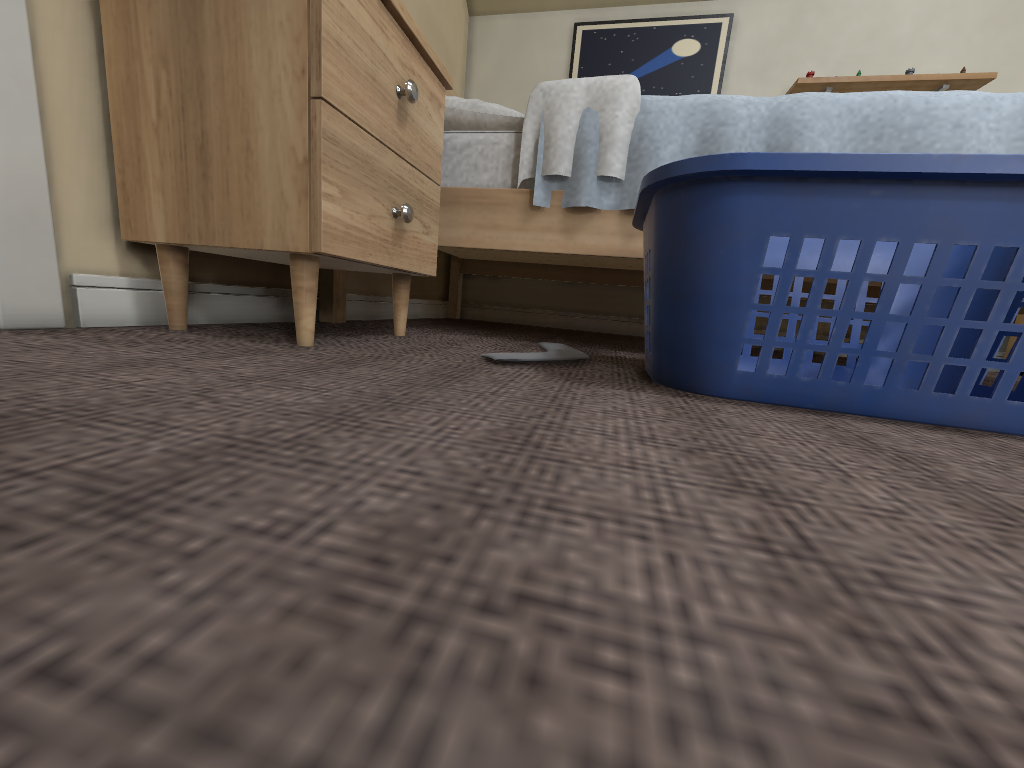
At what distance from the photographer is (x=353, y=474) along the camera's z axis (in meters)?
0.211

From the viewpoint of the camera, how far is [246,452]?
0.744 ft

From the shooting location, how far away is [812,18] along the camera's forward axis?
1556 mm

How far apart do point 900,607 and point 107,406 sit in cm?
44.6

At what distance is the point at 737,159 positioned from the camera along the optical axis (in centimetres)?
42.3

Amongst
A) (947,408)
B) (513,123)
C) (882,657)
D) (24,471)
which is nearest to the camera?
(882,657)

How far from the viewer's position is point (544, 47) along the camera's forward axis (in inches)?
70.31

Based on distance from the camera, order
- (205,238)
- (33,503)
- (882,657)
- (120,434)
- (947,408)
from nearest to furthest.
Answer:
(882,657)
(33,503)
(120,434)
(947,408)
(205,238)

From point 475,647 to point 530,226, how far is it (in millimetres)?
951

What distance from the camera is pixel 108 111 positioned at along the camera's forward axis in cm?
62.7

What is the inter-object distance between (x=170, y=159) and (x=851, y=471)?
2.957 ft

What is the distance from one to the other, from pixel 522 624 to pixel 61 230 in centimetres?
86.4

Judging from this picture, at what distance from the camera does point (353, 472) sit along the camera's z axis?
214mm

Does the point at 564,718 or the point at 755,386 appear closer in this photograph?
the point at 564,718

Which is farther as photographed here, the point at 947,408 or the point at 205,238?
the point at 205,238

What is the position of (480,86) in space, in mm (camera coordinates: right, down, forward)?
(-146, -1376, 1874)

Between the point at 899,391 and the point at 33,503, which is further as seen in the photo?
the point at 899,391

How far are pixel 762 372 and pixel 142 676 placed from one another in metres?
0.567

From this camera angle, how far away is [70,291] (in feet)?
1.995

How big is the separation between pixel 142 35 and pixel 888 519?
99.2 centimetres

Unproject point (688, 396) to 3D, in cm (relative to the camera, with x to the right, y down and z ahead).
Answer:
(22.3, 1.6, 51.2)

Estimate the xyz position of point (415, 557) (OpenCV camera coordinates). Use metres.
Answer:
(-0.035, 0.064, 0.149)

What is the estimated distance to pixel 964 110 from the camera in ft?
2.406
